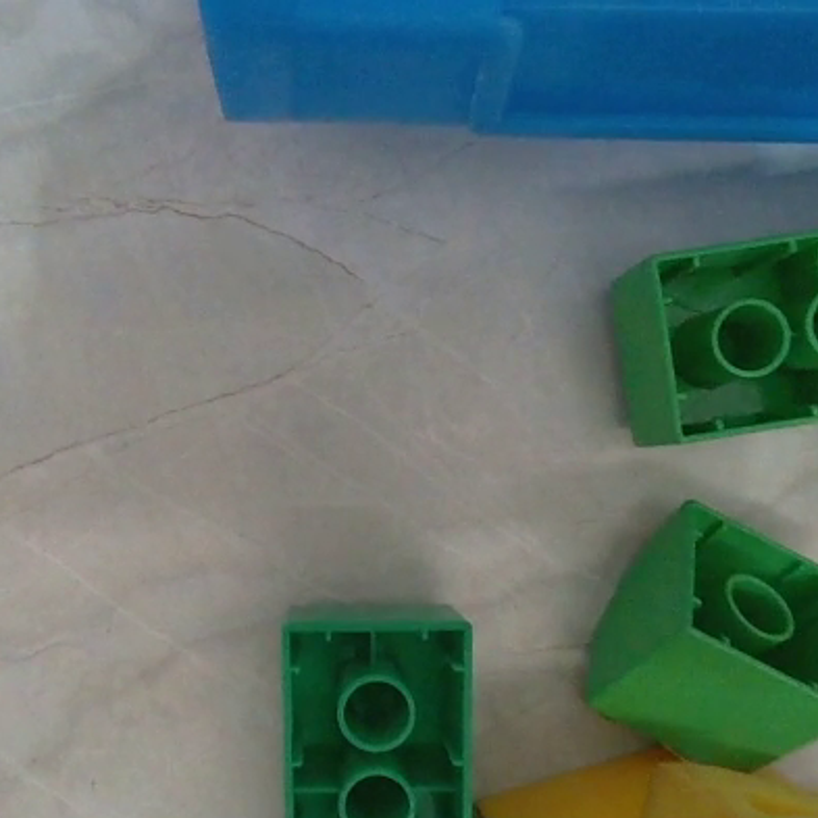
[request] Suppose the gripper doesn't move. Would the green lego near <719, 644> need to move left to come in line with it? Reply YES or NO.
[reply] YES
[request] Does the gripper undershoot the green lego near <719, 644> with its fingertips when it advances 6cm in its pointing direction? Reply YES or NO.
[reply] NO
